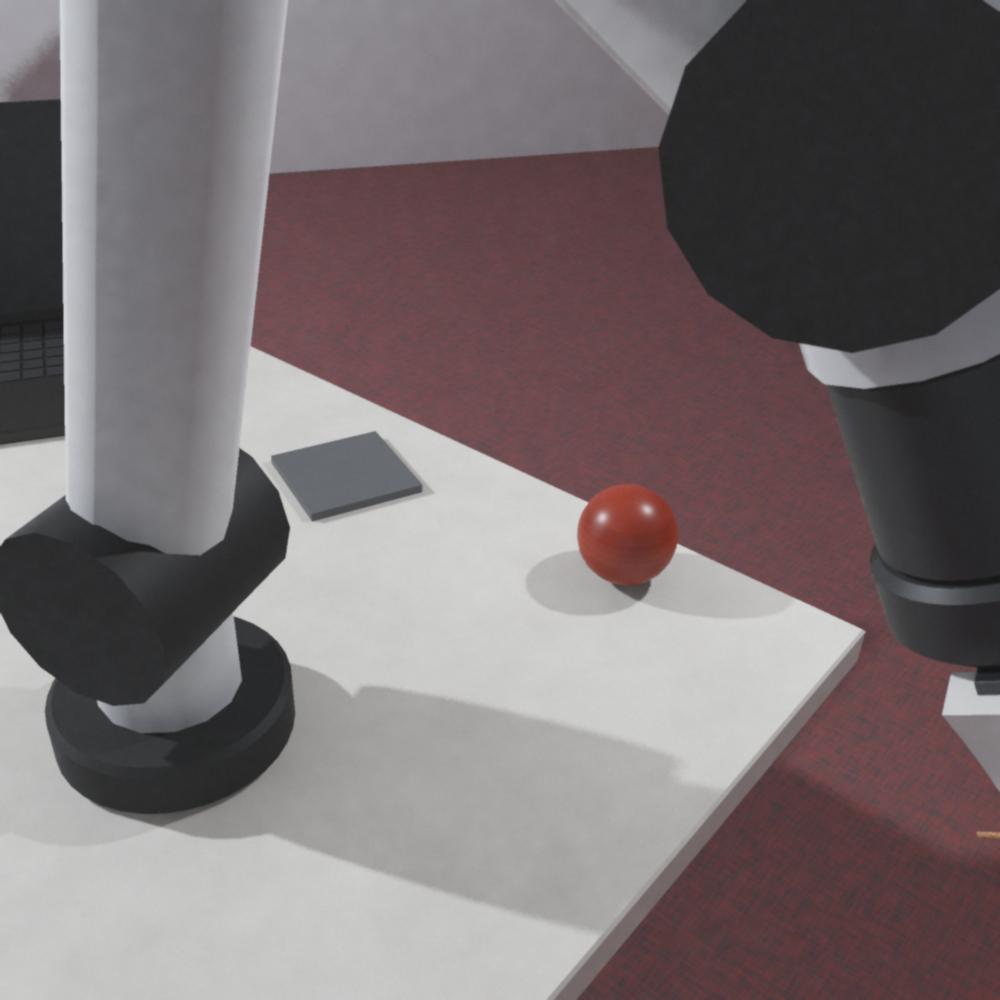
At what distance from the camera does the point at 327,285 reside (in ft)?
10.625

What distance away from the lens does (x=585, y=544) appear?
2.437 ft

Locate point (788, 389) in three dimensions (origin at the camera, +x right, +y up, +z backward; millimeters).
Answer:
(727, 278, -2797)

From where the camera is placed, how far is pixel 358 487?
846mm

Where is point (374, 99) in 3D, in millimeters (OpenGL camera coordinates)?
(-457, 1457, -4038)

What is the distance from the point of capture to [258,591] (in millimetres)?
750

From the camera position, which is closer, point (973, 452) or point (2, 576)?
point (973, 452)

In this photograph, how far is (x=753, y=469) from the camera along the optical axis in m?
2.476

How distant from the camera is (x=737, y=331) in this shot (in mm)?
3071

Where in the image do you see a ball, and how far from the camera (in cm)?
(627,534), 72.5 cm

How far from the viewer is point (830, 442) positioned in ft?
8.482

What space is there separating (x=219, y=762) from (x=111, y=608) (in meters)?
0.114

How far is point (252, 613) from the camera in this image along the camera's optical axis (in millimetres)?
730

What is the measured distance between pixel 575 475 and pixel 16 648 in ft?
5.917

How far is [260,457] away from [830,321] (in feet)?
2.103

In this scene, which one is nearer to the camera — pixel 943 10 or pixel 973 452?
pixel 943 10

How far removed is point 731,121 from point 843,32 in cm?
3.5

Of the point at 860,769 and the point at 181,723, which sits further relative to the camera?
the point at 860,769
